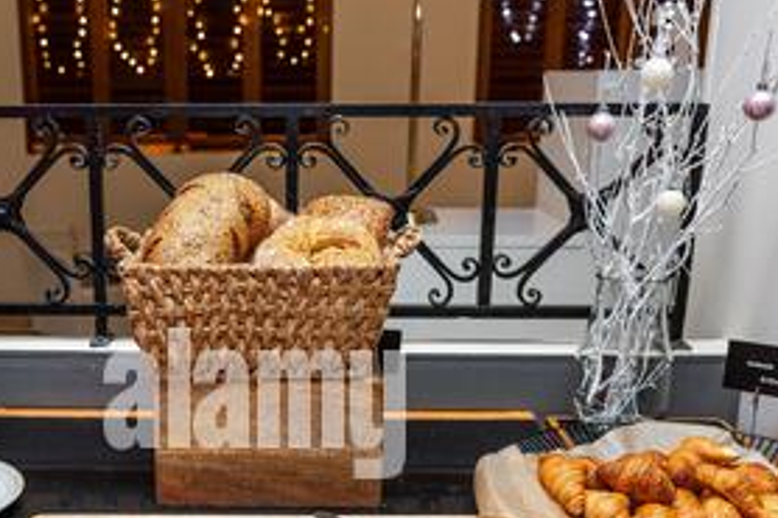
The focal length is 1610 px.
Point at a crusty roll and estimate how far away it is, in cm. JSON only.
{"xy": [211, 222], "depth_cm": 204.6}
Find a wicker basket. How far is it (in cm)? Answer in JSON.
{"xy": [258, 303], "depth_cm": 196.3}
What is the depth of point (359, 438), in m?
2.024
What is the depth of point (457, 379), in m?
2.493
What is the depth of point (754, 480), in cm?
188.2
